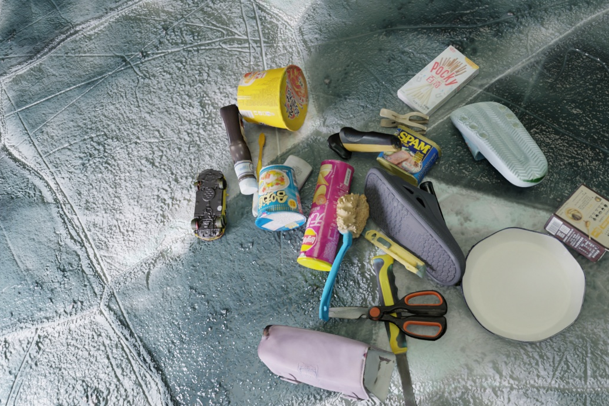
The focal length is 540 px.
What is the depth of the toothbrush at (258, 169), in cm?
114.6
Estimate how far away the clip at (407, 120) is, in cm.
110.8
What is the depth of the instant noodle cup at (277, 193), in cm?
105.5
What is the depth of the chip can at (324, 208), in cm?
105.3
